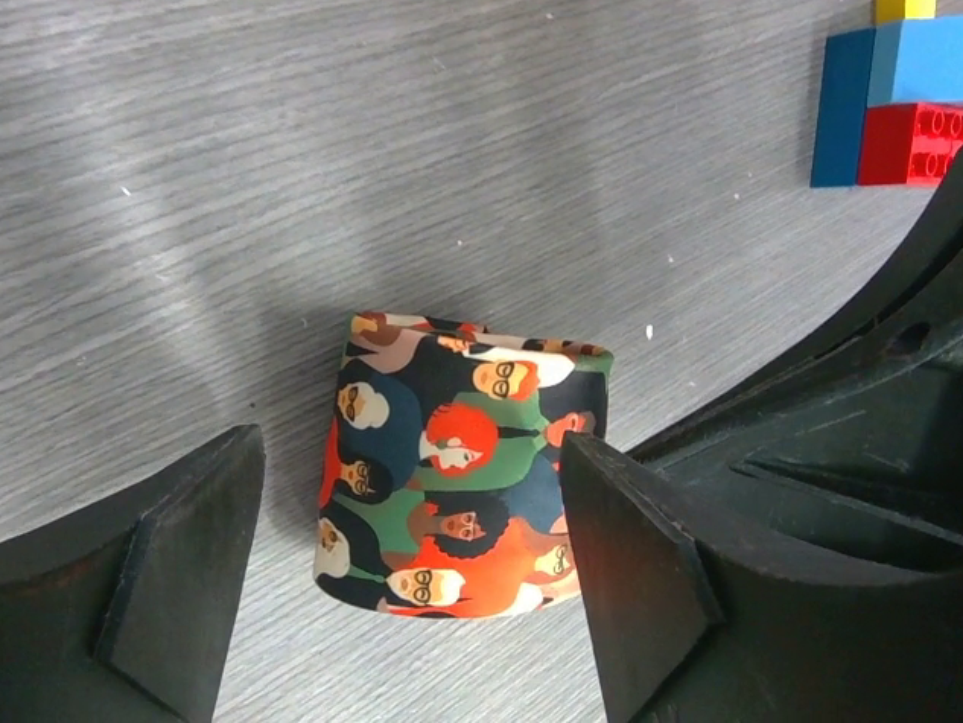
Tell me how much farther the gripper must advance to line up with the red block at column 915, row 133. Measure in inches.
roughly 6.0 in
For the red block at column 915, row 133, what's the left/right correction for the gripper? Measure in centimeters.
right: 20.1 cm
